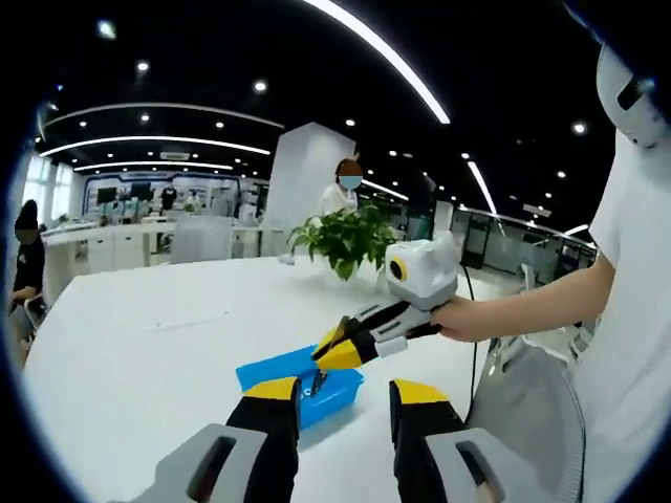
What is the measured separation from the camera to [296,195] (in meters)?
3.04

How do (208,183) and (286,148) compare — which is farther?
(208,183)

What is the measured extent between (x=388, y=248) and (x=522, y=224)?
5.71 meters

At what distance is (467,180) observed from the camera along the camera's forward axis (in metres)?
4.29

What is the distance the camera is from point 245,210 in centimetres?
325.7

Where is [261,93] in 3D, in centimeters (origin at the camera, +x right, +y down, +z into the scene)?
(-118.4, -248.4, 215.8)

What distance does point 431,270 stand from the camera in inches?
8.56

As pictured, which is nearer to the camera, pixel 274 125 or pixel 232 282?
pixel 232 282

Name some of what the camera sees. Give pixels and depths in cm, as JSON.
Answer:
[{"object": "potted plant", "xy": [351, 236], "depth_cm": 73.2}, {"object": "container", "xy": [274, 369], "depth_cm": 32.6}]

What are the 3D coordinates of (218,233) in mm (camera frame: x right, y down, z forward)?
(-930, -285, 1398)

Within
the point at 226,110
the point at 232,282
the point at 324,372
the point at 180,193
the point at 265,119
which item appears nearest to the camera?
the point at 324,372

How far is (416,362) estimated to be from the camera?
46.2 cm

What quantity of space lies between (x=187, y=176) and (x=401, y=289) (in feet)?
17.77

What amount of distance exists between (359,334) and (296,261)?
1.03 m

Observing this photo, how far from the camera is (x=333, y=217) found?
0.79 metres

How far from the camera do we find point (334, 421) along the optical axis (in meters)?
0.28

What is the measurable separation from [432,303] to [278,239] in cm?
304.7

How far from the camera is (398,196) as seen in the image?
457.6 cm
